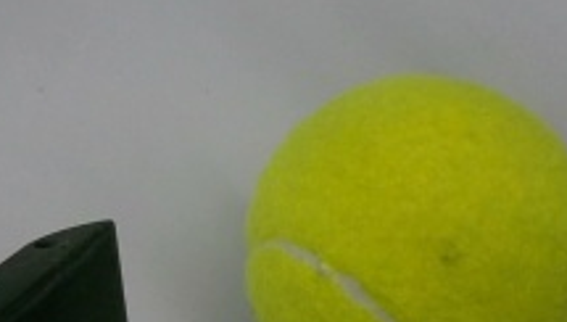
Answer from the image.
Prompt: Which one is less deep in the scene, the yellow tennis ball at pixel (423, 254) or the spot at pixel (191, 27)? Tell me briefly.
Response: The closer one is the yellow tennis ball at pixel (423, 254).

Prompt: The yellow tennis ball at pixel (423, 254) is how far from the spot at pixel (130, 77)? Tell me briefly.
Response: They're about 11.9 centimetres apart.

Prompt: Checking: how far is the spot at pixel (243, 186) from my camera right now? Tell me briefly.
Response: Its depth is about 15.6 centimetres.

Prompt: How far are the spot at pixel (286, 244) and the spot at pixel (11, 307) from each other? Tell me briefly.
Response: That's roughly 3.9 centimetres.

